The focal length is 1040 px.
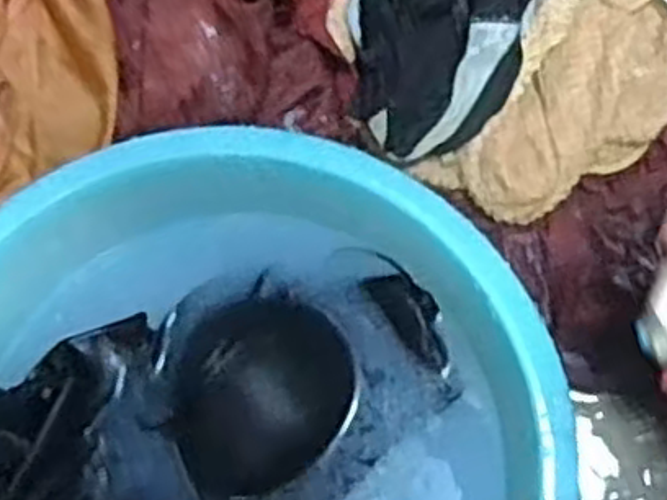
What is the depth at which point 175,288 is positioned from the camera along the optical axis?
1.901 feet

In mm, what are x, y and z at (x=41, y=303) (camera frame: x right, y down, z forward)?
(-153, 30, 565)

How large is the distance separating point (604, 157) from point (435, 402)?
19.1cm

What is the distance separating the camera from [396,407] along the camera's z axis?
21.95 inches

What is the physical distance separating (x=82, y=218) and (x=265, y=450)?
0.510 feet

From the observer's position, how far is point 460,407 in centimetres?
55.4

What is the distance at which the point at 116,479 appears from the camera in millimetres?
548

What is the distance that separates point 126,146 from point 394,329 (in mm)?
172

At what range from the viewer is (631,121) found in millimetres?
618

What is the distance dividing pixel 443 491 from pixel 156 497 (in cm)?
15.2

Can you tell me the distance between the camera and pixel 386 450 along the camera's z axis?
551mm

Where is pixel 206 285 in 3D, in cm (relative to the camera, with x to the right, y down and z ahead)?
(-6.8, 2.1, 58.0)

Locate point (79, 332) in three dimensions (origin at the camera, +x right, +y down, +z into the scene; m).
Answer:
(-0.136, 0.046, 0.572)

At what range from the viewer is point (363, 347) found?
56.7cm

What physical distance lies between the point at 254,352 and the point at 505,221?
174 millimetres

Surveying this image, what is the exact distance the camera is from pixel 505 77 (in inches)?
24.03

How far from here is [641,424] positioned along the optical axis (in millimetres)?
605
